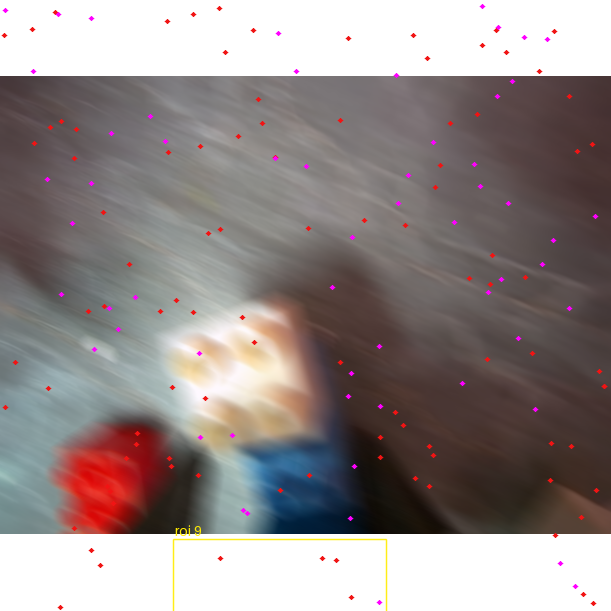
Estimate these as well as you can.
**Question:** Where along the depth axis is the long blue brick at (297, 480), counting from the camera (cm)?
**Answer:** The long blue brick at (297, 480) sits about 8.0 cm away.

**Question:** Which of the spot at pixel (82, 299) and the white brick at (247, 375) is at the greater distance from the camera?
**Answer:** The spot at pixel (82, 299) is farther.

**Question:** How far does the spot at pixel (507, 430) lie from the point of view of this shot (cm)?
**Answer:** I'd estimate 9.6 cm.

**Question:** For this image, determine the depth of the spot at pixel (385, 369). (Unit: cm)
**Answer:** Around 9.9 cm.

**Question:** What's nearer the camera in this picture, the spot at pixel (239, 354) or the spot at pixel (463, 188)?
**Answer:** It's the spot at pixel (239, 354).

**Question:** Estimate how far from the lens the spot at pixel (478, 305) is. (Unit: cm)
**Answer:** 9.3 cm, roughly.

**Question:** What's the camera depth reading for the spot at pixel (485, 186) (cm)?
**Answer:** Roughly 8.8 cm from the viewpoint.

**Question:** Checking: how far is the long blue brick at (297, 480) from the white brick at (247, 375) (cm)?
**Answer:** Roughly 3.8 cm.

